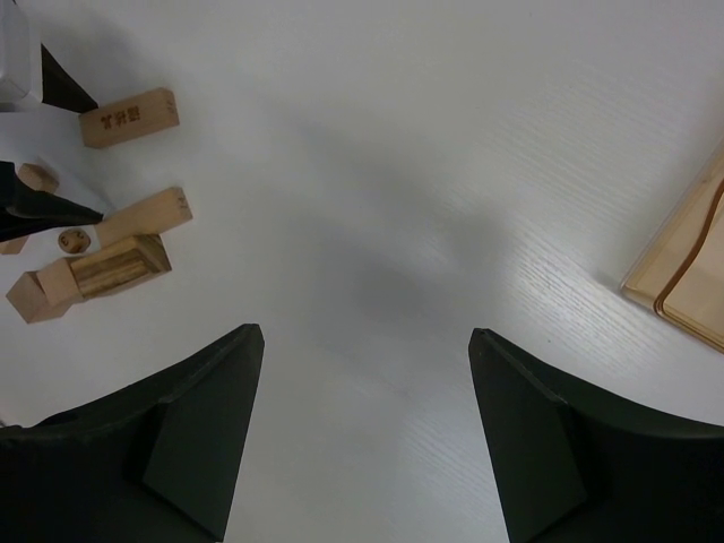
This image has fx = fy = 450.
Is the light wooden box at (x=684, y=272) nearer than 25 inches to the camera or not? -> Yes.
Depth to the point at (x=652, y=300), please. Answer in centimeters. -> 27.0 centimeters.
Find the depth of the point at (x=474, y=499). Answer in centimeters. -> 30.7 centimeters.
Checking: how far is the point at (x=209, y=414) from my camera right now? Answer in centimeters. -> 10.4 centimeters.
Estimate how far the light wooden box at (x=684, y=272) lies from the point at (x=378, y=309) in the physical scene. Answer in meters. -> 0.191 meters.
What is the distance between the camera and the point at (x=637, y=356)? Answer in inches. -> 10.9 inches.
